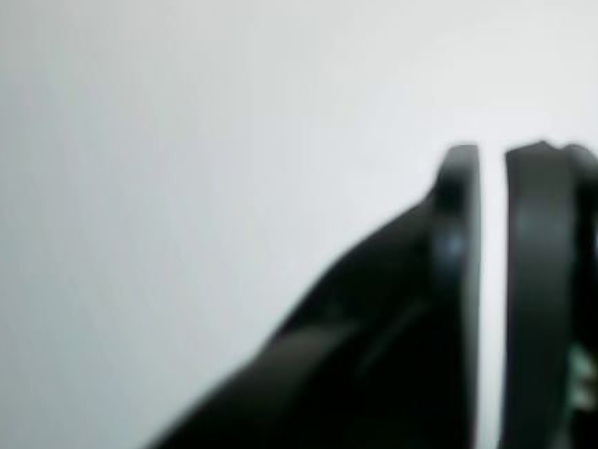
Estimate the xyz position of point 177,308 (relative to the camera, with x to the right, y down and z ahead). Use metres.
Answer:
(-0.032, 0.024, 0.231)

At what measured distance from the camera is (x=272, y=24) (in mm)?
243

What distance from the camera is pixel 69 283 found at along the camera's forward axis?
237mm

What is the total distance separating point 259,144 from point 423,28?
0.200ft

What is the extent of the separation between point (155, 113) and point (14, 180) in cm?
4.2

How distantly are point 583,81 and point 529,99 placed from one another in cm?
1.8

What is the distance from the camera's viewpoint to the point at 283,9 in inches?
9.59

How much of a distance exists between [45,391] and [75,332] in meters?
0.017

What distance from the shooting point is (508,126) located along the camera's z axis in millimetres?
224

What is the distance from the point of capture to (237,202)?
0.235 metres

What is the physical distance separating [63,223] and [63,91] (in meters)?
0.040

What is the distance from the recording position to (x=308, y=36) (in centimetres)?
24.1

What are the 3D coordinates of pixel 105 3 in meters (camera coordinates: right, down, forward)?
(-0.055, -0.066, 0.254)

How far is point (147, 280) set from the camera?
0.234 meters

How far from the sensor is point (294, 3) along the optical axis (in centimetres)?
24.3

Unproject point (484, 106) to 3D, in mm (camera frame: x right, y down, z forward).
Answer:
(56, -36, 227)

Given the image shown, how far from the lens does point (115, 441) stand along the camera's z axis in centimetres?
22.5
